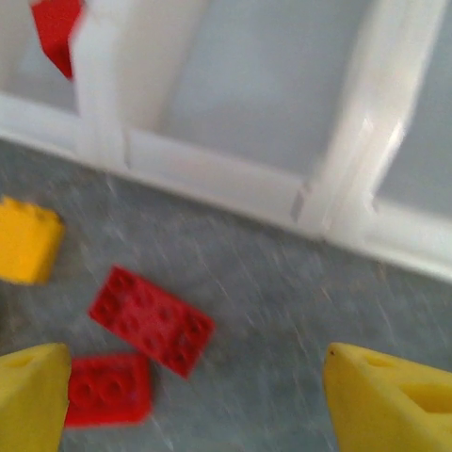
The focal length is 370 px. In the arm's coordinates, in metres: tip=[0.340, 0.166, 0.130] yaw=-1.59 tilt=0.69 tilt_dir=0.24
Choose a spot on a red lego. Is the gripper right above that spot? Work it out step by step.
Red lego: at (171, 331)
Spot straight below the gripper: (240, 329)
Offset right in the picture ≈ -0.033 m
Offset up in the picture ≈ -0.001 m
Picture right, in the arm's axes = (cos(yaw), sin(yaw)) = (cos(-1.59), sin(-1.59)) = (-0.019, -1.000)
Picture up, in the arm's axes = (-sin(yaw), cos(yaw)) = (1.000, -0.019)
Move = offset right × picture right + offset up × picture up = -0.033 × (-0.019, -1.000) + (-0.001) × (1.000, -0.019) = (0.000, 0.033) m
Target = tip + move = (0.340, 0.166) + (0.000, 0.033) = (0.340, 0.199) m
Distance to move = √(0.000² + 0.033²) = 0.033 m
Lined up (within 0.02 m)? 0.033 ≥ 0.02, so no
